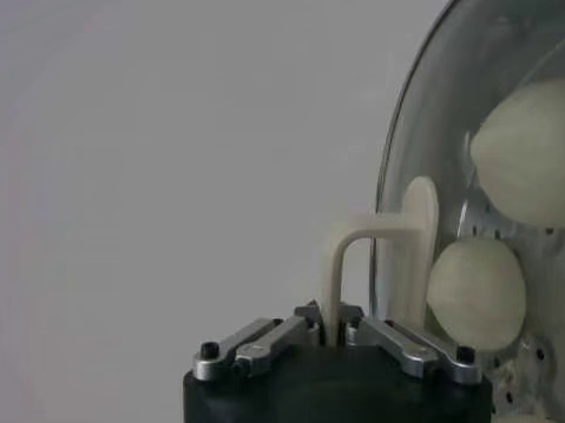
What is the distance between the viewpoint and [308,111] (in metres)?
0.469

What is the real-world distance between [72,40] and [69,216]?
0.200 metres

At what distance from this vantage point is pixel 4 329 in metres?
0.509

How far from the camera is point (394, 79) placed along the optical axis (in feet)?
1.524

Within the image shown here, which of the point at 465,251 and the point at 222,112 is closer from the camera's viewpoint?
the point at 465,251

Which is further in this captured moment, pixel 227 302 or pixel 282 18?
pixel 227 302

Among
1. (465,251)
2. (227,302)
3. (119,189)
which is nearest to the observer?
(465,251)

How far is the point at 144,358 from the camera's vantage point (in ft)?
1.736

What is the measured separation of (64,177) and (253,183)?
220mm

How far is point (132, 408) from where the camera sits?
0.542m

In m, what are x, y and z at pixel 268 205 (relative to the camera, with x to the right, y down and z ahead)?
(-0.017, -0.007, 0.491)

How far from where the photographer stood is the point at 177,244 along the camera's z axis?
1.624 feet

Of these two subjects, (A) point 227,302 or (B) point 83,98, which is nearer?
(B) point 83,98

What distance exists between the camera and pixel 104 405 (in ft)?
1.768

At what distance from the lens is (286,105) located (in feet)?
1.529

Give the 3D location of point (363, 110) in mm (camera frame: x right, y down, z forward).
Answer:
(101, -125, 472)

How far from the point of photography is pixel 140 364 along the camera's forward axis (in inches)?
20.89

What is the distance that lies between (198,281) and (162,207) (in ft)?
0.341

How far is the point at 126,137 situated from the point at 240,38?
0.174 metres

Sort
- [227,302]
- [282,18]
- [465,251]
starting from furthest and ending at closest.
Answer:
[227,302] → [282,18] → [465,251]

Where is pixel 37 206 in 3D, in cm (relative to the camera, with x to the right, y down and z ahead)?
(-29.0, -0.6, 48.0)

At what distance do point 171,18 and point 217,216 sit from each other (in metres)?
0.231

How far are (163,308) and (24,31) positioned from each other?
0.353 meters
